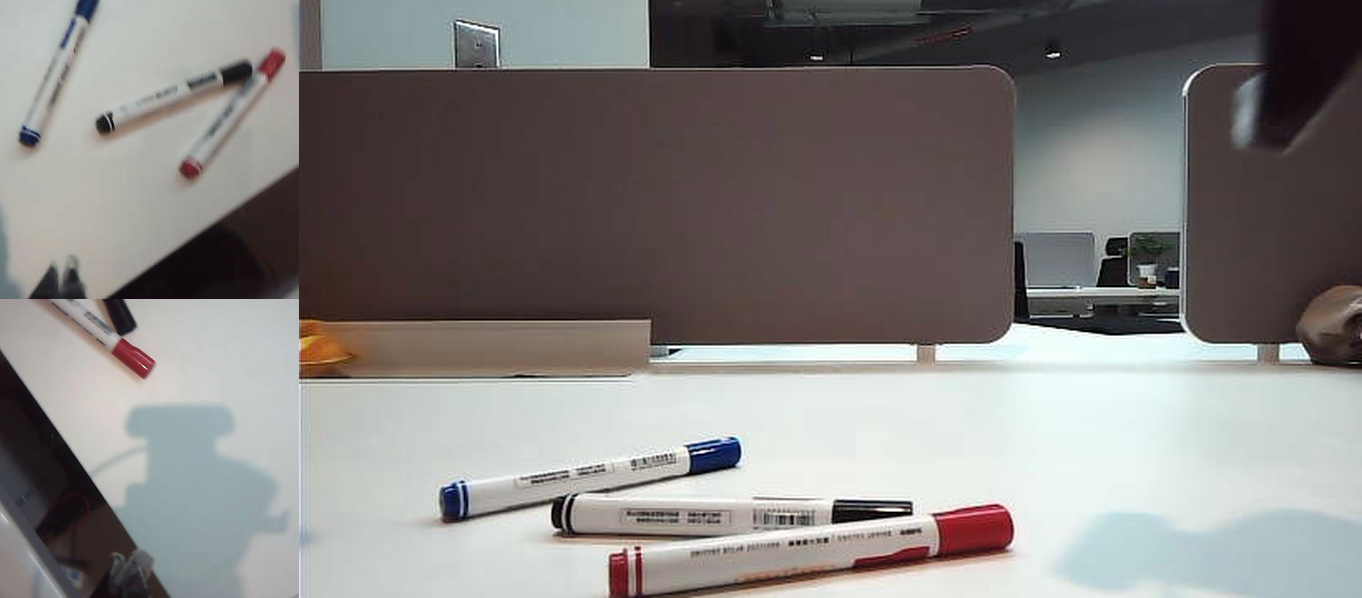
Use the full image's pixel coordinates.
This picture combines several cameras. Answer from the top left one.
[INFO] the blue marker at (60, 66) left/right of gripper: left
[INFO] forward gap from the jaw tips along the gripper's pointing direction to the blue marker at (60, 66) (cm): 23.5
